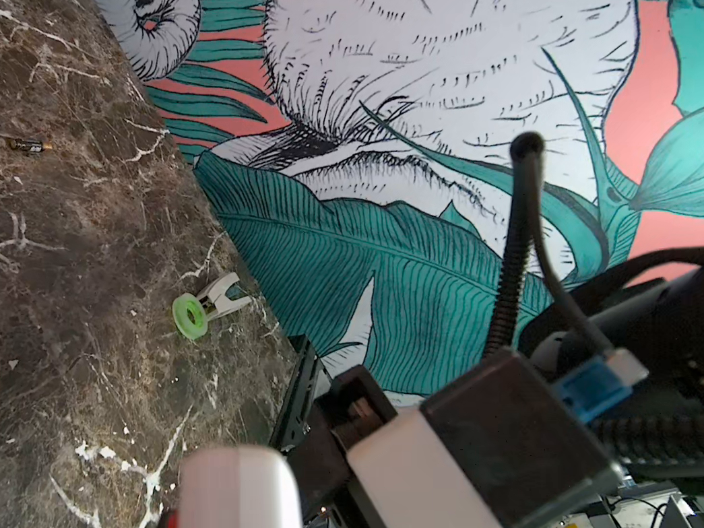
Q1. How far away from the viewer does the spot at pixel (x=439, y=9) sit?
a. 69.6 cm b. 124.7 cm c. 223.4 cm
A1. a.

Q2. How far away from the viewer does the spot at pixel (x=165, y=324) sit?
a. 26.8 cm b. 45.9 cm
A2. b.

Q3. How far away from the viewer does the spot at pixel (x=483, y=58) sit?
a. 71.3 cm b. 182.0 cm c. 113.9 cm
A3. a.

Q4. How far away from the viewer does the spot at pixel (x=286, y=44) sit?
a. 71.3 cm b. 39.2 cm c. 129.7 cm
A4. a.

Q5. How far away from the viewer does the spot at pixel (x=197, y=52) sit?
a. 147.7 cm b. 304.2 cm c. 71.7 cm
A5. c.

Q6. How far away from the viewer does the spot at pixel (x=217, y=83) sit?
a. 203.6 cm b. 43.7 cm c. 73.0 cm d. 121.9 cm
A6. c.

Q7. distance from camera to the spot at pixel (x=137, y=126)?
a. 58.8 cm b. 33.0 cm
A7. a.

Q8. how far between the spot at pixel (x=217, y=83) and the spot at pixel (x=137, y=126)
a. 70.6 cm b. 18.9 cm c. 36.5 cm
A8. b.

